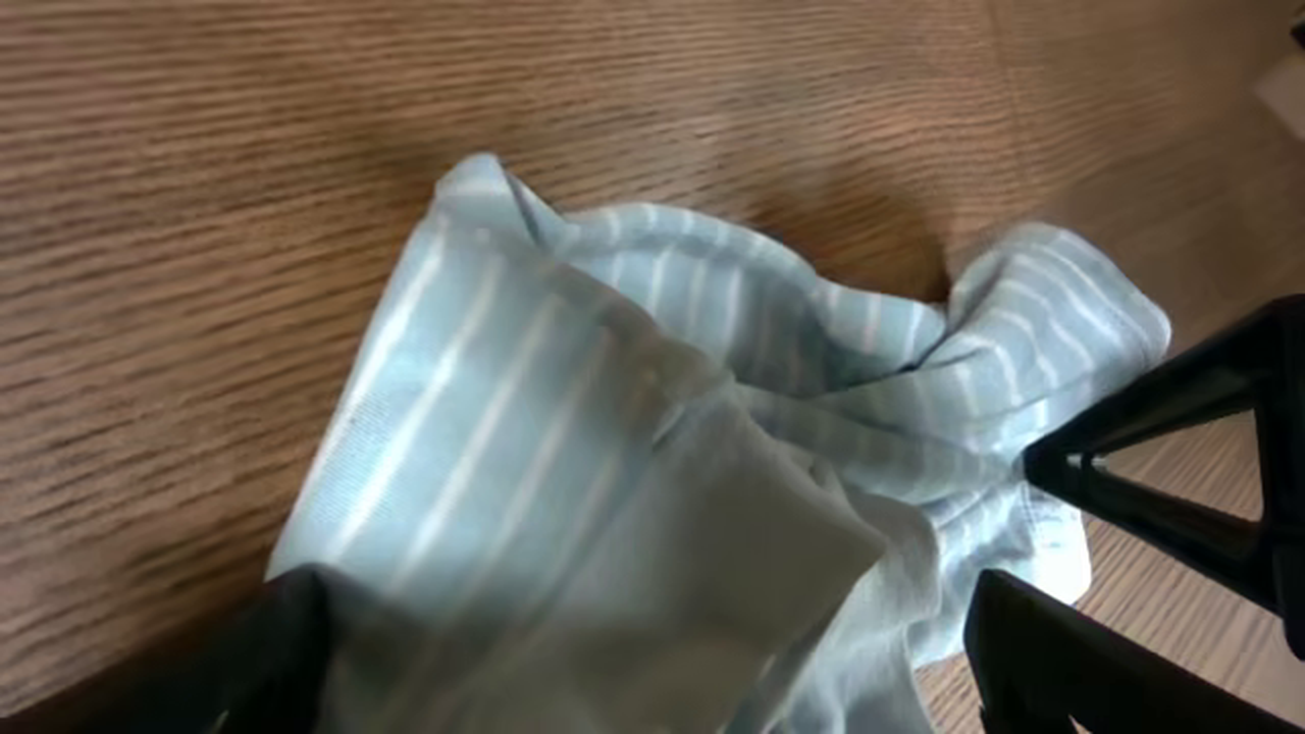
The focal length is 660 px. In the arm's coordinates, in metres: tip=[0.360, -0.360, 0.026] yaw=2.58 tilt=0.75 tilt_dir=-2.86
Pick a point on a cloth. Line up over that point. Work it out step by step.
Cloth: at (667, 496)
Going straight down, the gripper lands at: (644, 601)
Error right in the picture ≈ 0.003 m
Error up in the picture ≈ 0.015 m
Picture right, in the arm's axes = (cos(yaw), sin(yaw)) = (cos(2.58), sin(2.58)) = (-0.846, 0.533)
Picture up, in the arm's axes = (-sin(yaw), cos(yaw)) = (-0.533, -0.846)
Move = error right × picture right + error up × picture up = 0.003 × (-0.846, 0.533) + 0.015 × (-0.533, -0.846) = (-0.011, -0.011) m
Goal = tip + move = (0.360, -0.360) + (-0.011, -0.011) = (0.349, -0.371) m
Length of the move = √((-0.011)² + (-0.011)²) = 0.016 m
Lined up to begin with (within 0.02 m)? 0.016 < 0.02, so yes
